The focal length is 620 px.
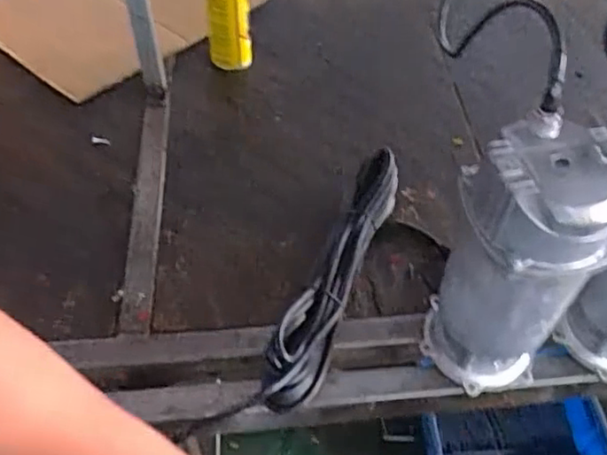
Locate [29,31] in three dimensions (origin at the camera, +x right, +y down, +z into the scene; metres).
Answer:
(-0.460, -0.331, 1.098)

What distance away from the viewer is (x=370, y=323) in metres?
0.723

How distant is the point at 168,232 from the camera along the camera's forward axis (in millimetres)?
823

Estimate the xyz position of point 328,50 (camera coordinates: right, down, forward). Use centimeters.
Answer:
(4.6, -31.3, 110.3)

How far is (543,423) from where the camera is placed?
1.320 metres

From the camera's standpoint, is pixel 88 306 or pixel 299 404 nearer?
pixel 299 404

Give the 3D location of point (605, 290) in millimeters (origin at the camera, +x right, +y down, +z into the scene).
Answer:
(295, 62, 578)

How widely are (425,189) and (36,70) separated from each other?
26.11 inches

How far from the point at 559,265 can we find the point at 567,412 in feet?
3.272

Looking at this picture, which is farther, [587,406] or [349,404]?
[587,406]

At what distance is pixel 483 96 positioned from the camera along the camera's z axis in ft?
3.629

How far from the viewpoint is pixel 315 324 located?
0.663 meters

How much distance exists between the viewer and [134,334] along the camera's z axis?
0.718 meters

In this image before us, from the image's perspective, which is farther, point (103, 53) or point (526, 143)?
point (103, 53)

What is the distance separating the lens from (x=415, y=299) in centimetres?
75.0

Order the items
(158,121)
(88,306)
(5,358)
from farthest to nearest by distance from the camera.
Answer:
(158,121), (88,306), (5,358)

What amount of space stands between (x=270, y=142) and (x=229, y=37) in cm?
21.0

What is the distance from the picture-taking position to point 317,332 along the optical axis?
66.0 centimetres

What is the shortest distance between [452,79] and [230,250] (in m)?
0.534

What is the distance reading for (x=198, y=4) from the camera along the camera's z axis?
1284 mm

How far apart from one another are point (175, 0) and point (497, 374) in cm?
101.1

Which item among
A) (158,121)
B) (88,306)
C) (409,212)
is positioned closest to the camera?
(88,306)

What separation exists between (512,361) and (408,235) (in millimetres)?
236
